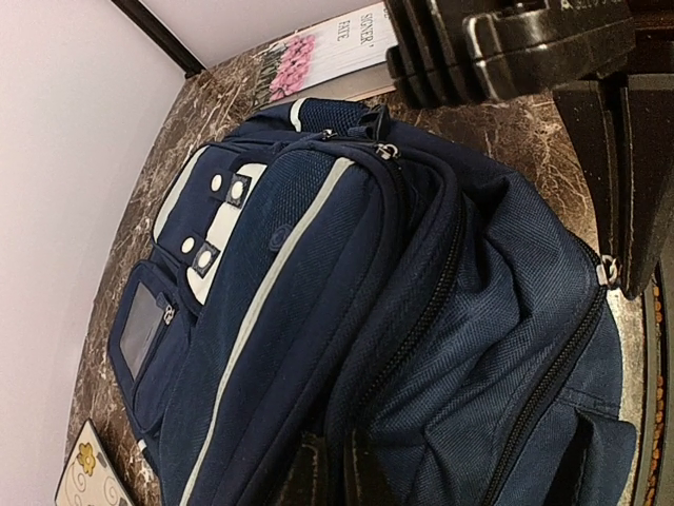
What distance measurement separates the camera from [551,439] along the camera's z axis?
11.0 centimetres

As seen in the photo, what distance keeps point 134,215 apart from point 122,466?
0.395m

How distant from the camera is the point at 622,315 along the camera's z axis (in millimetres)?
193

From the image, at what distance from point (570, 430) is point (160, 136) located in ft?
2.396

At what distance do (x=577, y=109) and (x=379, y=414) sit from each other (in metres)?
0.117

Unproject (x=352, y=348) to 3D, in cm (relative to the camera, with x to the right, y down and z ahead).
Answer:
(0.7, 2.7, 10.3)

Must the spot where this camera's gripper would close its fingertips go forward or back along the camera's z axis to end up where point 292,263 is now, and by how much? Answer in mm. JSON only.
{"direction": "forward", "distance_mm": 30}

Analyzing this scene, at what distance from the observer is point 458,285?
11.0cm

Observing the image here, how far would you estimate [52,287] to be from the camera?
1.562 ft

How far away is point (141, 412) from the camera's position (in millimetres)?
278

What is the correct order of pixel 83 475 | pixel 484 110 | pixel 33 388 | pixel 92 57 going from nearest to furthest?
pixel 484 110
pixel 83 475
pixel 33 388
pixel 92 57

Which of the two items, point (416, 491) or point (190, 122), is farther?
point (190, 122)

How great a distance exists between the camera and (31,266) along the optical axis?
17.48 inches

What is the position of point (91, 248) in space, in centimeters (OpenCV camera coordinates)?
(-41.9, -1.1, 54.6)

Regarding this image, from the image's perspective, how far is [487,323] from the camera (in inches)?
4.09

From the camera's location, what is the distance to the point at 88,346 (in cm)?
48.2

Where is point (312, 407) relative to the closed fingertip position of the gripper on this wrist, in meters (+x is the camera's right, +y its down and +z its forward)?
(-0.007, -0.009, 0.008)

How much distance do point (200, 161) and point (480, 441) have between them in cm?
32.2

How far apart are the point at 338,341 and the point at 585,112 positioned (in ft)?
0.350

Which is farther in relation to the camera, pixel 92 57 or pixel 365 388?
pixel 92 57

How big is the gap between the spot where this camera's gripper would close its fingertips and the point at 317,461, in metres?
0.019

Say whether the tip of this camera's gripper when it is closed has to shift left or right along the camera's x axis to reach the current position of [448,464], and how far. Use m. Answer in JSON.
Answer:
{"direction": "right", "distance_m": 0.038}

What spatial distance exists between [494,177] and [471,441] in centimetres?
10.1

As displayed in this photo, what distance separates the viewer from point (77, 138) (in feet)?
1.692

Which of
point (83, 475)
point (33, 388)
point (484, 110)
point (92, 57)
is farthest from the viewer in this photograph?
point (92, 57)

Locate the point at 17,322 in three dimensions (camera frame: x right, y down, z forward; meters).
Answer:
(-0.490, 0.107, 0.416)

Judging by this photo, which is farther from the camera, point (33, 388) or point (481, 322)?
point (33, 388)
